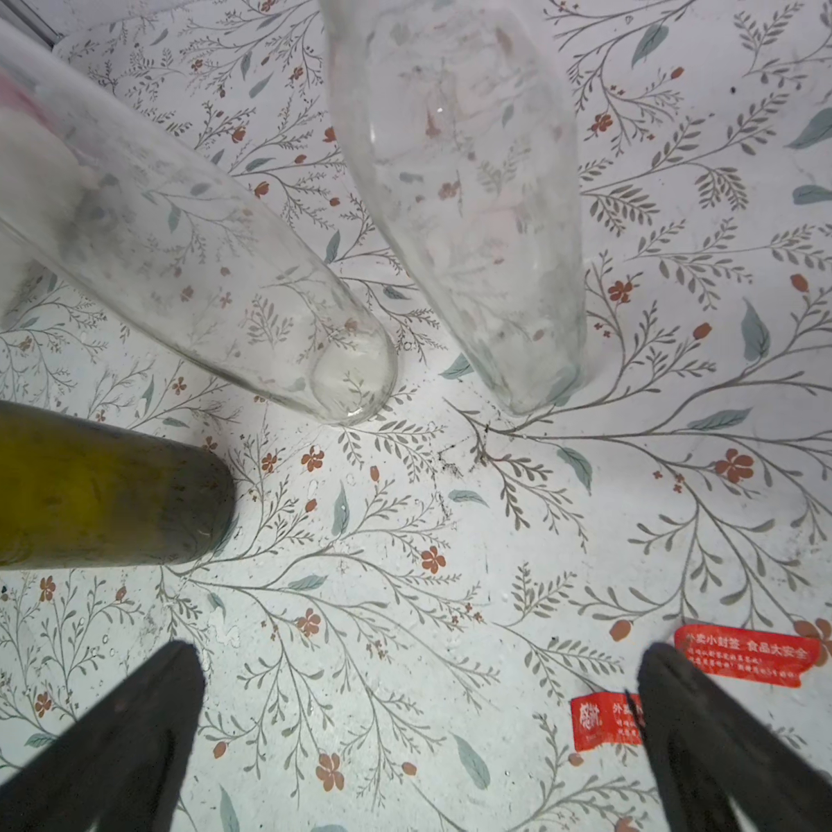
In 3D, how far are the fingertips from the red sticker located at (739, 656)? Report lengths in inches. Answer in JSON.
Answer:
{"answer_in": 7.8}
